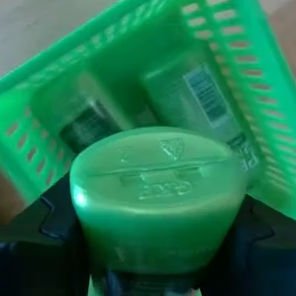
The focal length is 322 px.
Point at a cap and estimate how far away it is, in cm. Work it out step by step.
Location: (221, 212)
Endpoints: (72, 200), (242, 200)
Size in the image = 242 − 72 = 170 px
Real size ≈ 3.4 cm
Distance from the camera = focal length × real size ÷ size in the image = 322 × 3.4 ÷ 170 = 6.4 cm
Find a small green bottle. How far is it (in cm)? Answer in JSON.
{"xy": [157, 191], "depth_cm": 6.4}
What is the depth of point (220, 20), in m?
0.134
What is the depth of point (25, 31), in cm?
17.2
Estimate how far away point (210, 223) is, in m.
0.060
